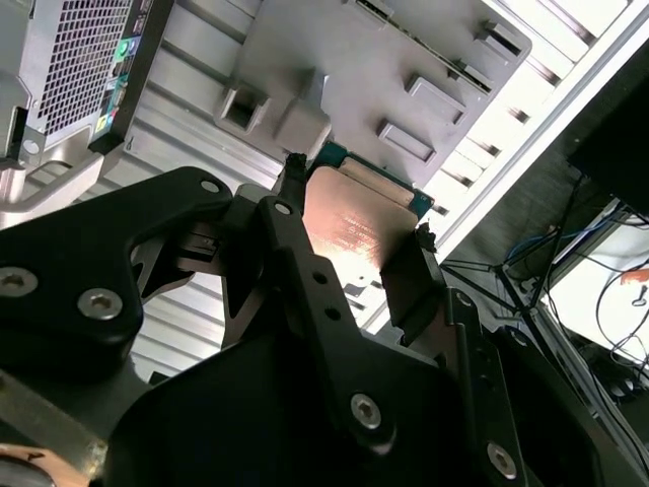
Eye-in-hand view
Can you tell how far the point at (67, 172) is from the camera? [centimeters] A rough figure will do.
31 centimeters
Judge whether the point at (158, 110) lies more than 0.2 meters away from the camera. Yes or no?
yes
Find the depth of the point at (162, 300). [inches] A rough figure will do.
20 inches
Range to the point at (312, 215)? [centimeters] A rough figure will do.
14 centimeters
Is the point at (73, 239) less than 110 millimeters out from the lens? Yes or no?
yes
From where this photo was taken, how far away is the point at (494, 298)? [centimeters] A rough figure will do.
121 centimeters
